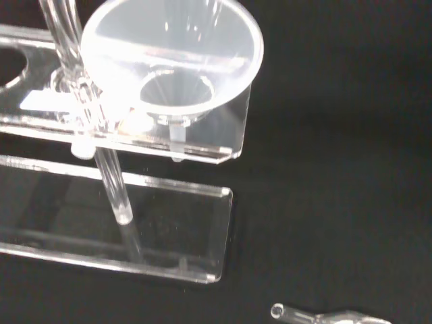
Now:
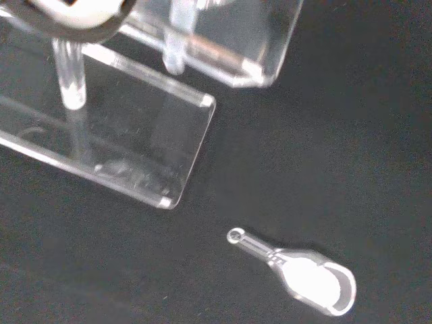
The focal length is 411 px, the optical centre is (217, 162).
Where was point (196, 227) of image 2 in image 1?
[240, 298]
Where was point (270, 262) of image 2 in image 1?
out of view
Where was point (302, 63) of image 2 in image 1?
[298, 144]
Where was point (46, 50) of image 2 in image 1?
[98, 185]
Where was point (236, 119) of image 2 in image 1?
[254, 200]
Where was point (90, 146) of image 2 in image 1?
[142, 249]
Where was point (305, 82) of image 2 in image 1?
[304, 157]
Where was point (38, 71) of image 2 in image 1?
[95, 202]
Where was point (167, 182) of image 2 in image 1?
[208, 263]
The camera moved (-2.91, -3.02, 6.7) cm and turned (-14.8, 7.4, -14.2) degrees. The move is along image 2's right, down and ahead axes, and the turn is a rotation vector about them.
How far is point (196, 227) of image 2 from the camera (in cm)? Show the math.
In image 1: (240, 298)
Lens distortion: small
With the camera's turn undone = (240, 298) rotated by (14.8, -7.4, 14.2) degrees = (167, 183)
Parallax in y = 183 - 227 = -44 px
Pixels from centre = 183 - 162 = 21 px
Depth = (focal length × move down - pixels from centre × move ahead) / parallax = (411 × (-3.02) - 21 × 6.7) / (-44) = (-1241.22 - 140.7) / (-44) = -1381.92 / (-44) = 31.4 cm
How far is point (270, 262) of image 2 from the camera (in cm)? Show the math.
In image 1: out of view, so can't triangulate
Estimated depth ≈ 31.5 cm
